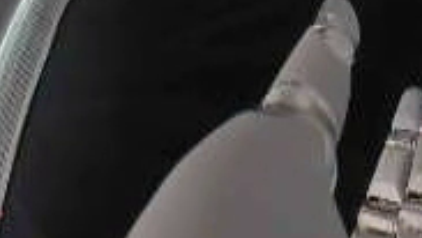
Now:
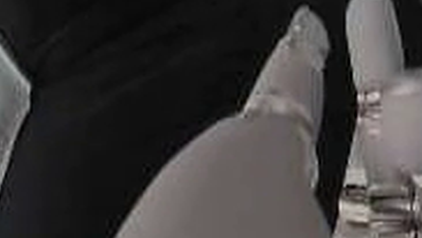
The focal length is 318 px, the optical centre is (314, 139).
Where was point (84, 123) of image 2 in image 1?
[126, 6]
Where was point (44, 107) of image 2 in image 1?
out of view
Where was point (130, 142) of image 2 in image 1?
[169, 24]
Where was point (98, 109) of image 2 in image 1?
out of view
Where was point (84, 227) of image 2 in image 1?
[121, 102]
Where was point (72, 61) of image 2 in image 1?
out of view
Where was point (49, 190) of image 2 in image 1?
[90, 68]
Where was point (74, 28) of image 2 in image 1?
out of view
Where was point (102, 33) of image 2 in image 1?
out of view
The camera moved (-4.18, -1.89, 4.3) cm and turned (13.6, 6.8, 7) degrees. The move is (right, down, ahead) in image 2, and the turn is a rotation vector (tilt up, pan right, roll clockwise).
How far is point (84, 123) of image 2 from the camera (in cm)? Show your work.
In image 1: (126, 6)
Lens distortion: too large to triangulate
Depth ≈ 117.6 cm
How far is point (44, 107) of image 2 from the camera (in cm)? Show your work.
In image 1: out of view, so can't triangulate
Depth ≈ 137.2 cm
